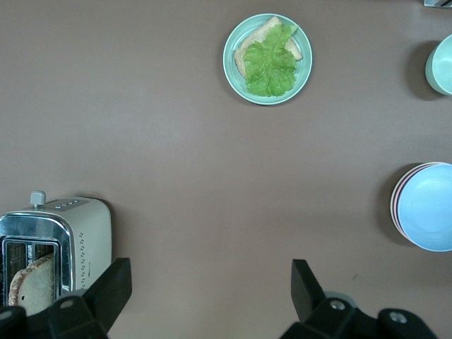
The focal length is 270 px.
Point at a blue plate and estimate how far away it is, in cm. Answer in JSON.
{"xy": [424, 206], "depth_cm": 63.9}
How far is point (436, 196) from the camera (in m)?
0.636
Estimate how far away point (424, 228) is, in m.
0.641
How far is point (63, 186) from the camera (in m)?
0.663
